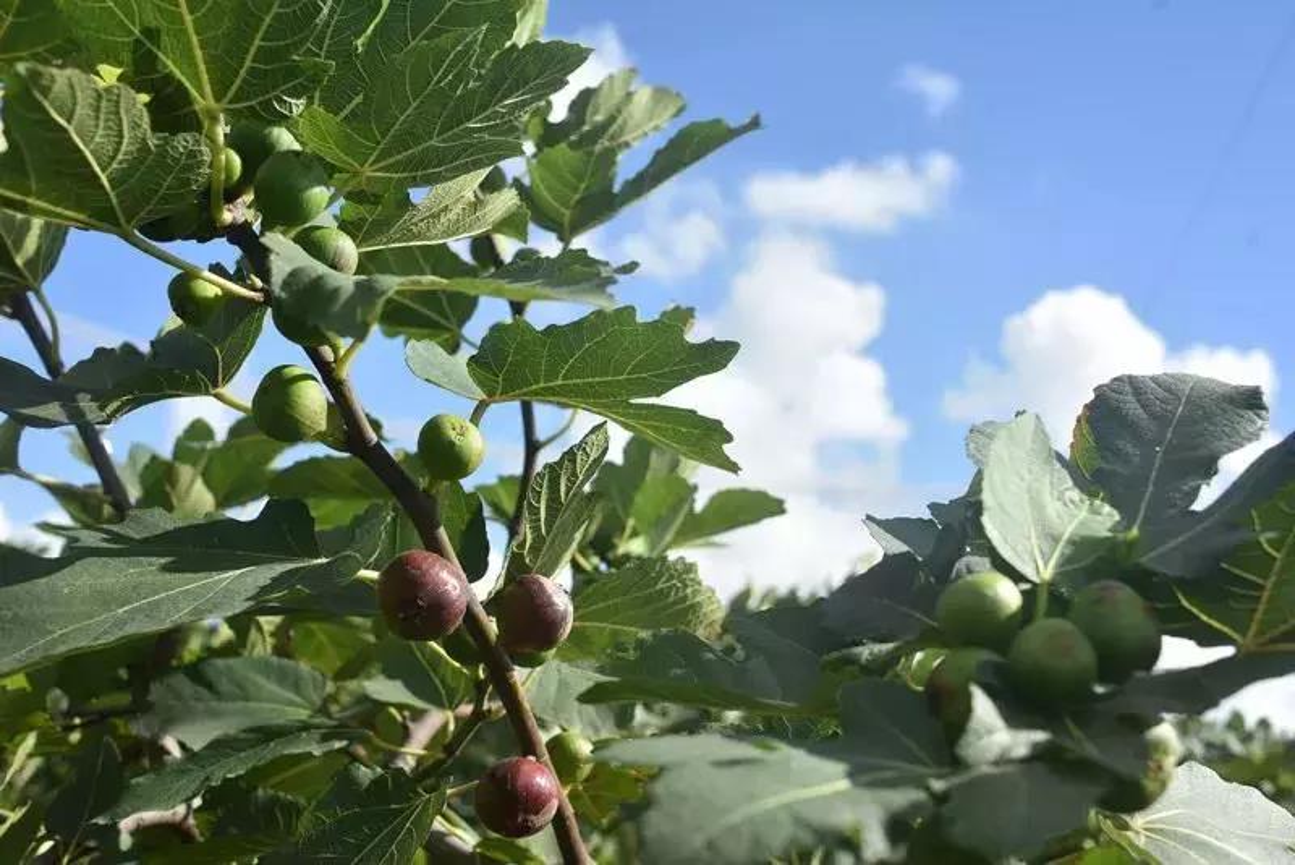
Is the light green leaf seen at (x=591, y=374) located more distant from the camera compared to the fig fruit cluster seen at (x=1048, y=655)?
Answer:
Yes.
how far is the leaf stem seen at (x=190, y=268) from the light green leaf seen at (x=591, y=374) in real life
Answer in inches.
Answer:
Approx. 7.4 inches.
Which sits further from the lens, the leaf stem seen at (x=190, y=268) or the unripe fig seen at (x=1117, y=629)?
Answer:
The leaf stem.
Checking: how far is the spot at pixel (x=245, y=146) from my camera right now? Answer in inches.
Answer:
Approx. 33.7 inches.
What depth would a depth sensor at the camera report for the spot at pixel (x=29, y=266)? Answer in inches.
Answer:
Approx. 43.5 inches.
